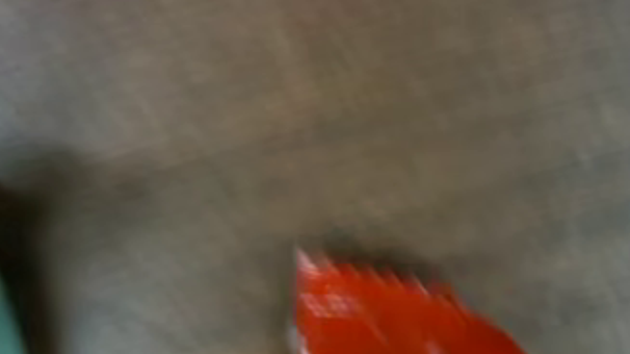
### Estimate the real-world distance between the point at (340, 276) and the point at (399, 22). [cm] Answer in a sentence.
The direct distance between the point at (340, 276) and the point at (399, 22) works out to 3.5 cm.

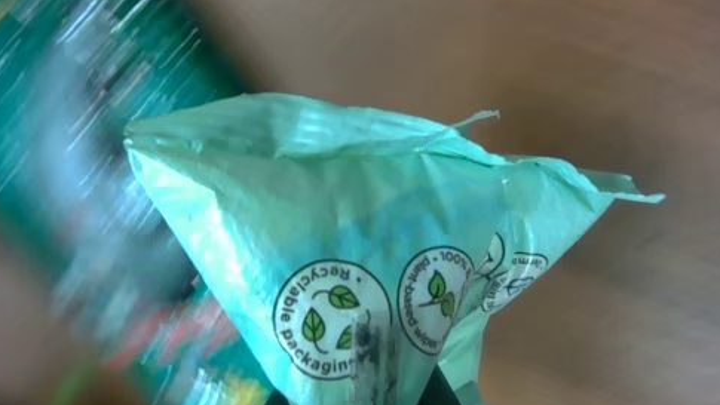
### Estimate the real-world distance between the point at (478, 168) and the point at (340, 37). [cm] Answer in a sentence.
The direct distance between the point at (478, 168) and the point at (340, 37) works out to 6.7 cm.

